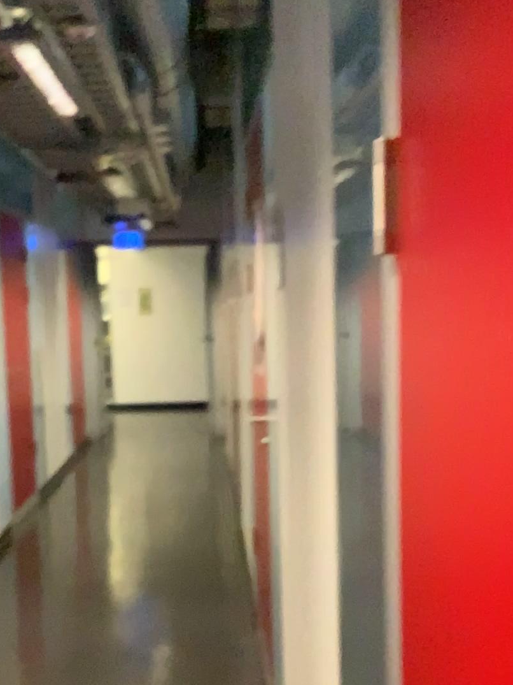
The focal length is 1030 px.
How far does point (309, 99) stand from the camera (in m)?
2.11

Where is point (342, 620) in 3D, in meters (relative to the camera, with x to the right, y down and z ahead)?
(0.15, 0.47, 1.71)

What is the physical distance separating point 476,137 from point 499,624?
37 centimetres

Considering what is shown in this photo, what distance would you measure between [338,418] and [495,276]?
94cm

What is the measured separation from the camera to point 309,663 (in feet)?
7.70

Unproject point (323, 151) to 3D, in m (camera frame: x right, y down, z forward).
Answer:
(0.13, -0.38, 2.12)

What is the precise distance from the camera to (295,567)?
2.46m

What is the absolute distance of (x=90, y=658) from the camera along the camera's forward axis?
4187mm

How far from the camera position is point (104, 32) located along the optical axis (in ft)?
12.4

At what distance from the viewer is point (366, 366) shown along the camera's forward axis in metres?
1.54

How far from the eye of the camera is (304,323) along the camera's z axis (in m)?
2.19

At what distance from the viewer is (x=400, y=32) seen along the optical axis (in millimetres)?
941

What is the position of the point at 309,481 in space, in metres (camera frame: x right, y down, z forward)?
(0.11, 0.30, 2.21)

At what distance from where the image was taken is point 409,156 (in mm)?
912
